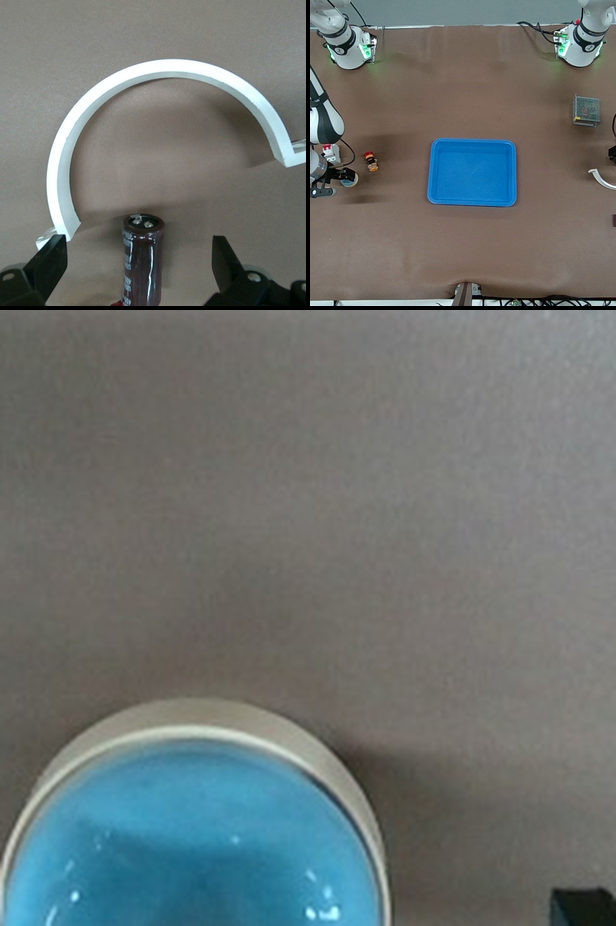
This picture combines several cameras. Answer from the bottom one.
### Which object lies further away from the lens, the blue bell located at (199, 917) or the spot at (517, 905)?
The spot at (517, 905).

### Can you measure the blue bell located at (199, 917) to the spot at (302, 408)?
0.078 m.

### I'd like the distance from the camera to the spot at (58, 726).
0.206 m.

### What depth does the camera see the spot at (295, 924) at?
0.178 m.

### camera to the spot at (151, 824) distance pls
0.178 m.

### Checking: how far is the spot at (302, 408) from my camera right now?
0.191 m.

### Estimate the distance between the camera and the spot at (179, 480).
0.194 m.

